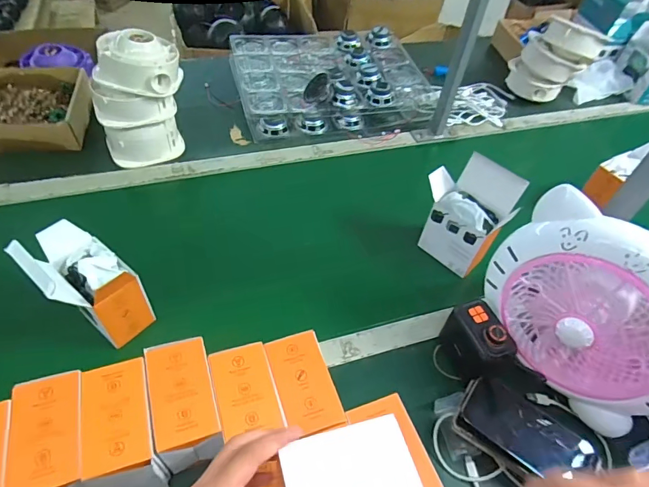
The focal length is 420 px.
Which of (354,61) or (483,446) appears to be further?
(354,61)

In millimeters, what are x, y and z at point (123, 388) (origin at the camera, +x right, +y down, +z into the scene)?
(-214, 155, 452)

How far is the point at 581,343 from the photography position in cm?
49.0

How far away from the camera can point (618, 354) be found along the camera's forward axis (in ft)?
1.633

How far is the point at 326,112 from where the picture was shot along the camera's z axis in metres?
0.924

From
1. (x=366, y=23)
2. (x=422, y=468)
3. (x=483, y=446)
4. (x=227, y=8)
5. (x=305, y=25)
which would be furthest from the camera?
(x=366, y=23)

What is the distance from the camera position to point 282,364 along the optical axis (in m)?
0.483

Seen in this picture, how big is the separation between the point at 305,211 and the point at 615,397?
0.654 metres

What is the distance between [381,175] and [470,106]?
0.288m

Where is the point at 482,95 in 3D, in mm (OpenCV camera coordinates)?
(397, -371, 1064)

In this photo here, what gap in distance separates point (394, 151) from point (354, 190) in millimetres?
129

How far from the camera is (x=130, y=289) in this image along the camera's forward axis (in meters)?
0.550

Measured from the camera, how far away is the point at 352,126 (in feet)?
3.116

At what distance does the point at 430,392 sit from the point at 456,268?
9.03 inches

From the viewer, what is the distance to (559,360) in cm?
55.6

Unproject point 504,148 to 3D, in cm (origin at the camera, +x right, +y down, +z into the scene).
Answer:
(50.1, -26.4, 117.7)

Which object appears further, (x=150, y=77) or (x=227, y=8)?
(x=227, y=8)

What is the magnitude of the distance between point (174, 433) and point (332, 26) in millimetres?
2062

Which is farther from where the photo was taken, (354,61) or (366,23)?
(366,23)

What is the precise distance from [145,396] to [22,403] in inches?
4.62

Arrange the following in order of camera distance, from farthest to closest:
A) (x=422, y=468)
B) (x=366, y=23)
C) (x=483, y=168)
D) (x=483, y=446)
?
(x=366, y=23)
(x=483, y=168)
(x=483, y=446)
(x=422, y=468)

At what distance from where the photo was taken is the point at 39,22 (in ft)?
6.830

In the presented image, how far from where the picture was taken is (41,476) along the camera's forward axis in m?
0.398
